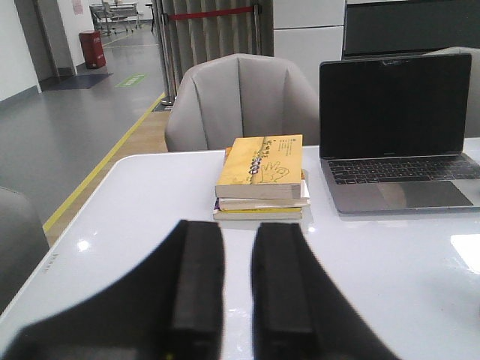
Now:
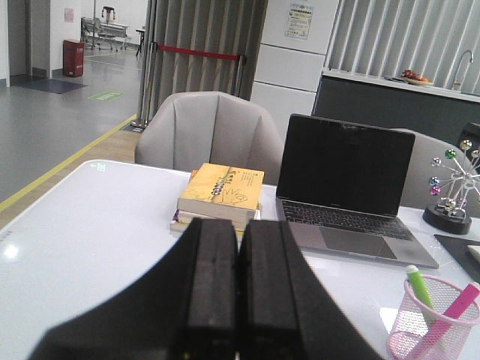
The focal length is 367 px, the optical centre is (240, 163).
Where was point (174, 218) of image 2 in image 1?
[216, 207]
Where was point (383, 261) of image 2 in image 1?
[457, 210]
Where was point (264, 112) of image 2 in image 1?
[290, 64]
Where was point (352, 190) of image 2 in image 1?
[406, 133]
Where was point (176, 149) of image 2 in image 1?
[206, 126]
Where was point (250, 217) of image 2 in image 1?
[295, 192]
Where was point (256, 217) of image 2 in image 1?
[302, 189]
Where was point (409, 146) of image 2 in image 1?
[466, 68]
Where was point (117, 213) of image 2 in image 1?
[157, 212]
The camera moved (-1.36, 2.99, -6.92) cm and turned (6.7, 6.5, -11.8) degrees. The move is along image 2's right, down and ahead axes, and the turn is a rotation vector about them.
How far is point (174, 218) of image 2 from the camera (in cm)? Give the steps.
Same point in image 1: (216, 207)
Lens distortion: small
Corrected for the turn = (216, 207) rotated by (-6.7, -6.5, 11.8) degrees = (160, 242)
Disparity in y = 242 - 218 = 24 px
Pixels from centre = 242 - 163 = 79 px
Depth = (focal length * move down - pixels from centre * move ahead) / disparity = (367 * 2.99 - 79 * (-6.92)) / 24 = (1097.33 - (-546.68)) / 24 = 1644.01 / 24 = 68.5 cm
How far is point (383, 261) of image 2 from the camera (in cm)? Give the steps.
Same point in image 1: (457, 210)
Lens distortion: small
Corrected for the turn = (457, 210) rotated by (-6.7, -6.5, 11.8) degrees = (392, 289)
Disparity in y = 289 - 261 = 28 px
Pixels from centre = 289 - 163 = 126 px
Depth = (focal length * move down - pixels from centre * move ahead) / disparity = (367 * 2.99 - 126 * (-6.92)) / 28 = (1097.33 - (-871.92)) / 28 = 1969.25 / 28 = 70.3 cm
